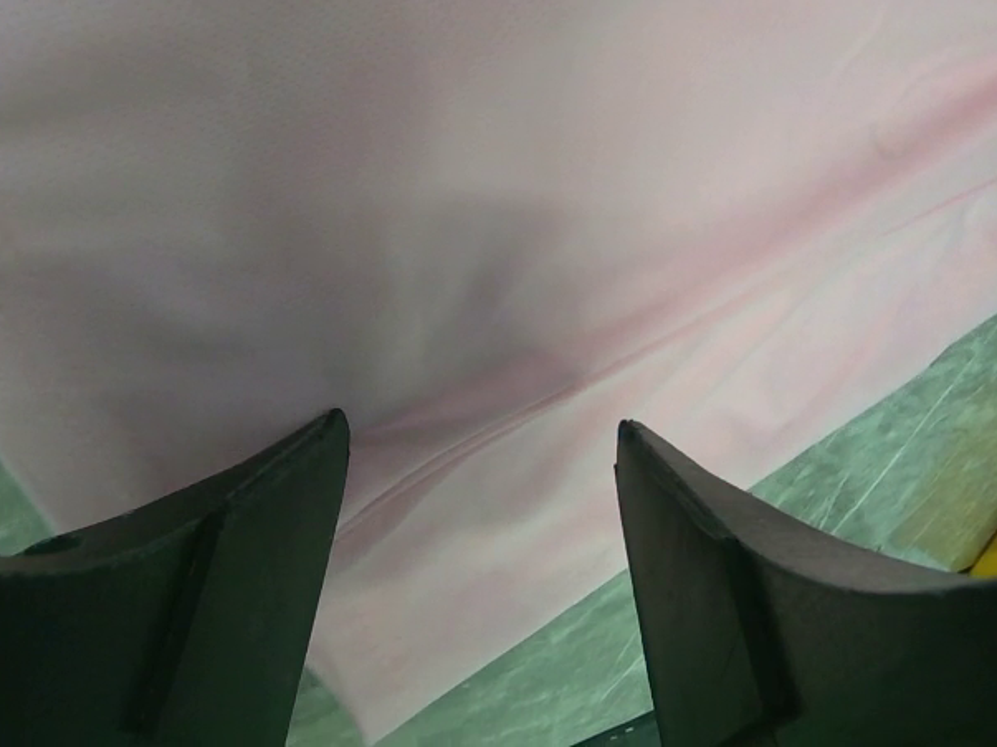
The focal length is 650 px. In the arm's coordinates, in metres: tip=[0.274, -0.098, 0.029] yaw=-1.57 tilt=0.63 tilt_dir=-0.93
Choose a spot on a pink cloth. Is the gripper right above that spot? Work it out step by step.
Pink cloth: pixel (498, 205)
Going straight down, the gripper lands at: (446, 394)
Error right in the image ≈ 0.015 m
Error up in the image ≈ 0.046 m
Image right, in the arm's axes = (cos(yaw), sin(yaw)) = (cos(-1.57), sin(-1.57)) = (0.001, -1.000)
Image up, in the arm's axes = (-sin(yaw), cos(yaw)) = (1.000, 0.001)
Move = error right × image right + error up × image up = 0.015 × (0.001, -1.000) + 0.046 × (1.000, 0.001) = (0.046, -0.015) m
Goal = tip + move = (0.274, -0.098) + (0.046, -0.015) = (0.320, -0.113) m
Distance to move = √(0.046² + (-0.015)²) = 0.048 m
Lined up (within 0.02 m)? 0.048 ≥ 0.02, so no
